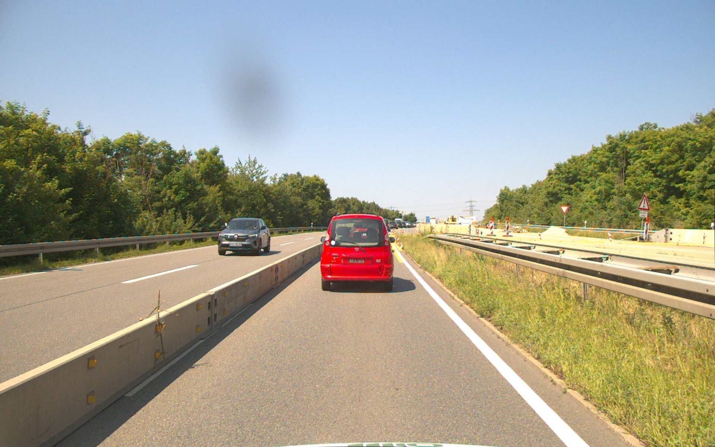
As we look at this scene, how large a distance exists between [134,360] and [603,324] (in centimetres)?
528

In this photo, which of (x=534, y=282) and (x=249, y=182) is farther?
(x=249, y=182)

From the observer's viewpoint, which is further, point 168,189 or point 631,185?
point 631,185

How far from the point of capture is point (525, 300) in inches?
360

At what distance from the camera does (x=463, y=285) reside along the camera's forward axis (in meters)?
11.6

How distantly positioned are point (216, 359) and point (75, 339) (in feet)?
7.55

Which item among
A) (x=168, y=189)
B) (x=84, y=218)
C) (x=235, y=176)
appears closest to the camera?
(x=84, y=218)

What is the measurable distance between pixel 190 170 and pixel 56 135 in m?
16.6

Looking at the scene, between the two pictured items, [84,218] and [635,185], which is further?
[635,185]

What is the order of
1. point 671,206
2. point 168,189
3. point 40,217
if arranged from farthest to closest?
point 671,206 → point 168,189 → point 40,217

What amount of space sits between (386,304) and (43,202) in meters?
18.0

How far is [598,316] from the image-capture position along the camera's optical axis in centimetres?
766

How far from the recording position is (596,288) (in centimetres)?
861

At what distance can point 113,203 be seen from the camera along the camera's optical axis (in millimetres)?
33521

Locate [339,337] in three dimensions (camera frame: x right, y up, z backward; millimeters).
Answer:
(-313, -1498, -8028)

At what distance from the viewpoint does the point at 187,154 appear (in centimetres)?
5593

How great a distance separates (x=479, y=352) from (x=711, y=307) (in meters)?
2.69

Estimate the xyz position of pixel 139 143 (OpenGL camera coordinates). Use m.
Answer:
(-16.53, 5.39, -44.44)

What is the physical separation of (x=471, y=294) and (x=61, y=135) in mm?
26060

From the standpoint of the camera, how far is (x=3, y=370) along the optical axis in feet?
20.1

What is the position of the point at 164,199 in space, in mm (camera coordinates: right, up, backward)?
(-14736, 1418, -44461)

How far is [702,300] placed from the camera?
532 cm

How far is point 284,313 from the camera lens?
33.0ft
